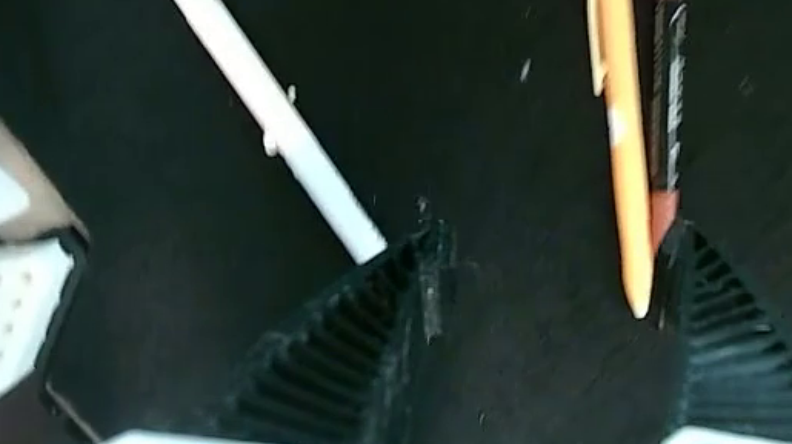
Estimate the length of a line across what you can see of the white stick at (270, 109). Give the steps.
Actual size ≈ 1.4 cm
Opposite edges: (256, 119), (286, 98)
Size in the image = √((286 − 256)² + (119 − 98)²) = 37 px
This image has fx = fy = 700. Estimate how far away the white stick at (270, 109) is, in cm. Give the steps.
Depth = focal length × actual size ÷ size in the image = 700 × 1.4 ÷ 37 = 26.5 cm
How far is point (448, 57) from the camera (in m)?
0.263
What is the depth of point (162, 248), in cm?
26.7
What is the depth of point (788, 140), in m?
0.276
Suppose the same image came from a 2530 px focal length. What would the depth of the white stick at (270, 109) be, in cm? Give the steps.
Depth = focal length × actual size ÷ size in the image = 2530 × 1.4 ÷ 37 = 95.7 cm
